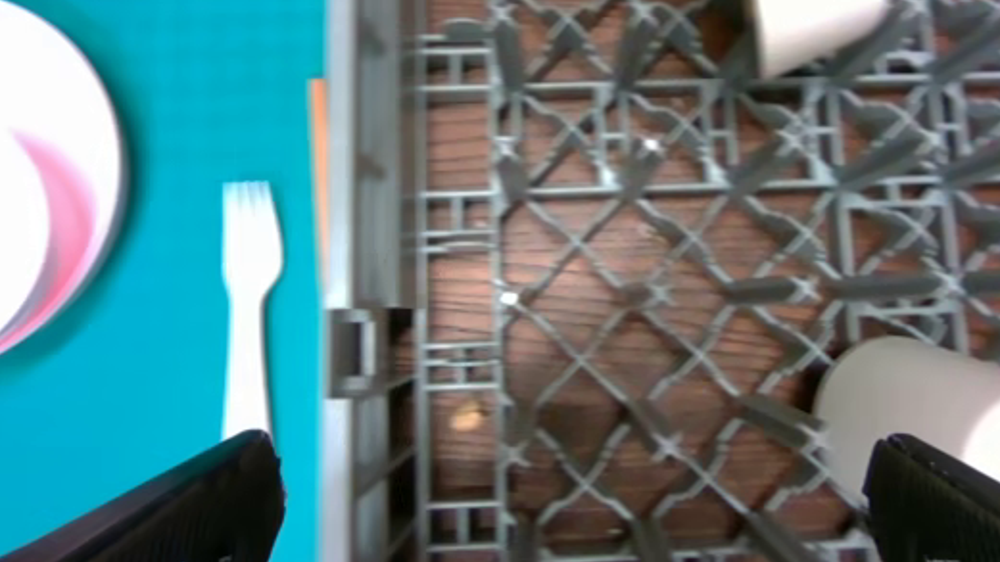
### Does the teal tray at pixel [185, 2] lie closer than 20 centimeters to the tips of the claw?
No.

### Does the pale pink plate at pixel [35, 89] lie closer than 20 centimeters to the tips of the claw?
No.

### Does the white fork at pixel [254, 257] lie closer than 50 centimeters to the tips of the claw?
Yes.

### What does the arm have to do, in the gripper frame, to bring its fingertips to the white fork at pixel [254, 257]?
15.5 centimeters to the left / 6.1 centimeters down / 19.3 centimeters forward.

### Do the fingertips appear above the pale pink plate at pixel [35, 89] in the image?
No.

